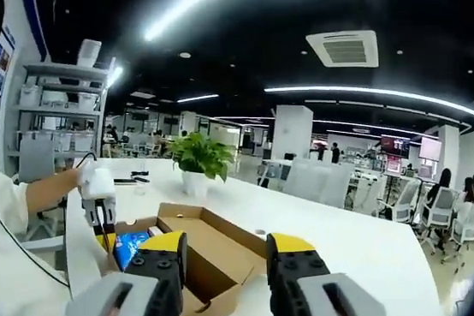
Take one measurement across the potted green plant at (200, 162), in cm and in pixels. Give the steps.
Actual size ≈ 26.6 cm
Opposite edges: (181, 170), (230, 152)
Size in the image = √((230 - 181)² + (170 - 152)²) = 52 px
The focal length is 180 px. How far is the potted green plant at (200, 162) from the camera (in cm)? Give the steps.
Depth = focal length × actual size / size in the image = 180 × 26.6 / 52 = 92.1 cm
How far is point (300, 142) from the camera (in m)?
5.34
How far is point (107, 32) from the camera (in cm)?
207.9
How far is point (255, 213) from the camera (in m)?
0.78
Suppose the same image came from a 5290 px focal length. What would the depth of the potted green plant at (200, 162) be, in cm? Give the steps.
Depth = focal length × actual size / size in the image = 5290 × 26.6 / 52 = 2706.0 cm
